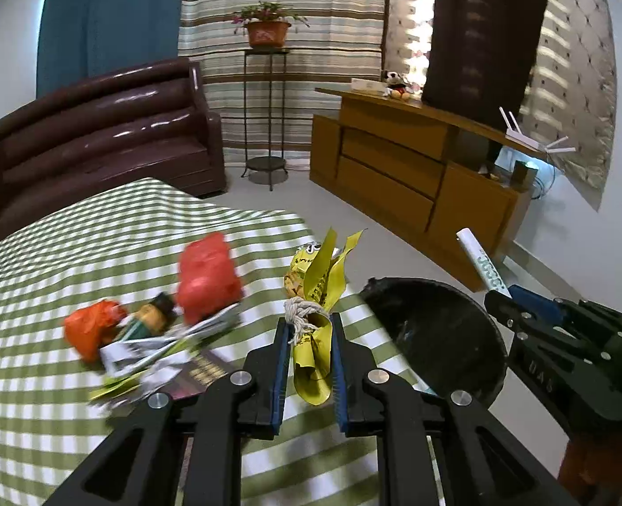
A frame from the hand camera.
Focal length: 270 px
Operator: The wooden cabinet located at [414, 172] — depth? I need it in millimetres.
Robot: 1161 millimetres.
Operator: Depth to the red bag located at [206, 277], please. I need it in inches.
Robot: 7.7 inches.
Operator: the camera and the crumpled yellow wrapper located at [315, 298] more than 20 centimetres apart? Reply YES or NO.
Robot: NO.
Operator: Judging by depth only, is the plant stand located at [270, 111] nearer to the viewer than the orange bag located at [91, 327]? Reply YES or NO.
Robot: NO.
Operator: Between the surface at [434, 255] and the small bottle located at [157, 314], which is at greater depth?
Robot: The surface at [434, 255].
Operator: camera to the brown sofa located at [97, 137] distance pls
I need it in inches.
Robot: 52.7 inches.
